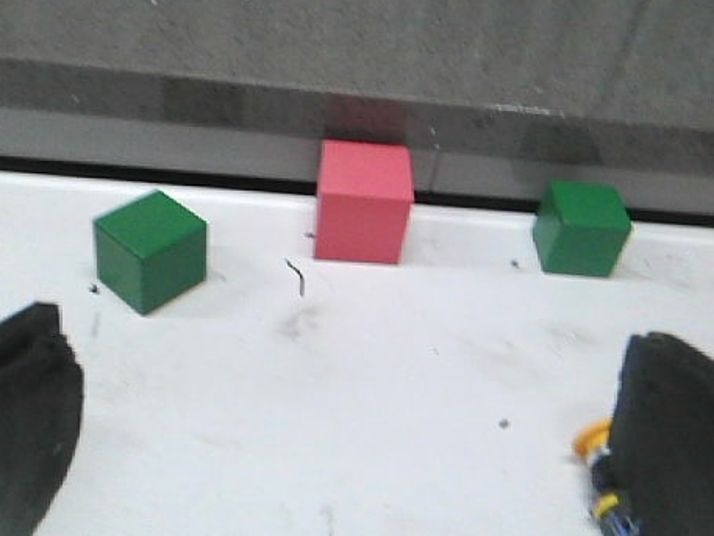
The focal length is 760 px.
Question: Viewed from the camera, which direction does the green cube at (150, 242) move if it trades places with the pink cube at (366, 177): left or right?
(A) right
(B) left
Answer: A

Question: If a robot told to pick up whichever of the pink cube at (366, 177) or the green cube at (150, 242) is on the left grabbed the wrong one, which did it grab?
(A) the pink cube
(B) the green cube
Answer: A

